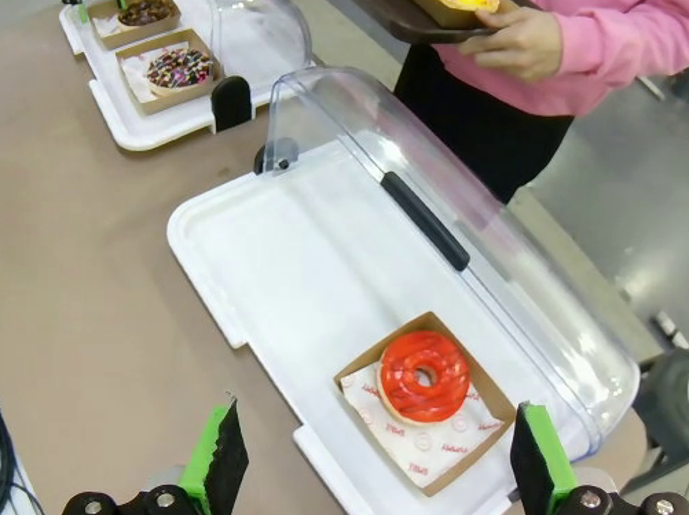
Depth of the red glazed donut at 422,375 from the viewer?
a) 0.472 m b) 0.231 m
a
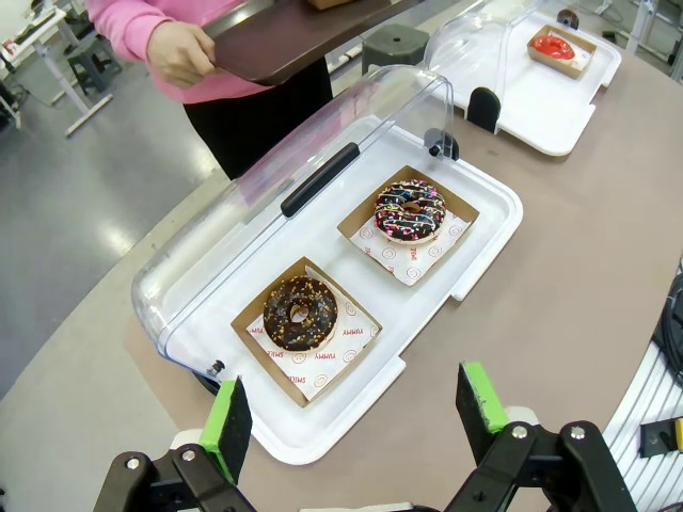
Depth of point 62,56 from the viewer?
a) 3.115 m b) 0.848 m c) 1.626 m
a
